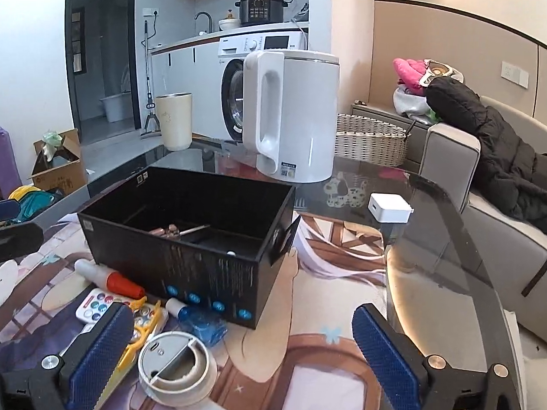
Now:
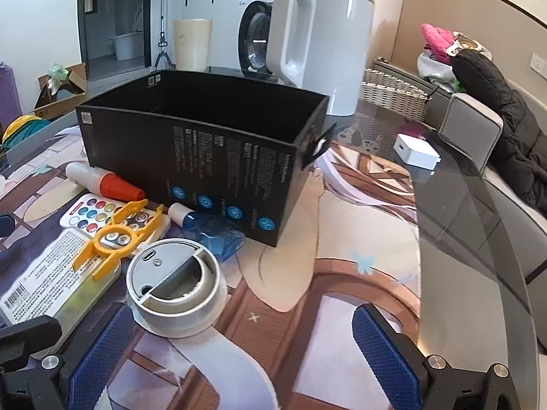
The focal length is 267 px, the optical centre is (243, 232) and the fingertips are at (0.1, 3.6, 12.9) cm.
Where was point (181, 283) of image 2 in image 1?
[180, 365]
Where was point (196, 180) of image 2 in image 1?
[185, 282]
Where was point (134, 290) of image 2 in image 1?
[145, 374]
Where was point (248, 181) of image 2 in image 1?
[225, 285]
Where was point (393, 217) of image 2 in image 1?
[362, 285]
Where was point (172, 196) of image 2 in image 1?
[168, 292]
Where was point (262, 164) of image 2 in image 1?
[233, 273]
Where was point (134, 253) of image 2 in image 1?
[143, 345]
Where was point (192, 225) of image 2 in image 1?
[185, 319]
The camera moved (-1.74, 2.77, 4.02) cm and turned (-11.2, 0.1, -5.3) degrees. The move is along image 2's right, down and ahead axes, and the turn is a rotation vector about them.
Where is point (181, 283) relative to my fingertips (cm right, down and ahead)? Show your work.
In image 1: (180, 365)
Lens distortion: too large to triangulate
Depth by eye ≈ 13.2 cm
Right of the camera ≈ -3.2 cm
Down from the camera ≈ 2.6 cm
From the fingertips = (right, down, depth) - fingertips = (-3.2, 2.6, 13.2) - (0.1, 3.6, 12.9) = (-3.3, -1.0, 0.3) cm
Is that point where the fingertips would close? maybe
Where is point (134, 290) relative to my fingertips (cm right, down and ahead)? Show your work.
In image 1: (145, 374)
Lens distortion: too large to triangulate
Depth by eye ≈ 12.5 cm
Right of the camera ≈ -5.5 cm
Down from the camera ≈ 3.0 cm
From the fingertips = (right, down, depth) - fingertips = (-5.5, 3.0, 12.5) - (0.1, 3.6, 12.9) = (-5.6, -0.6, -0.4) cm
Is that point where the fingertips would close? no
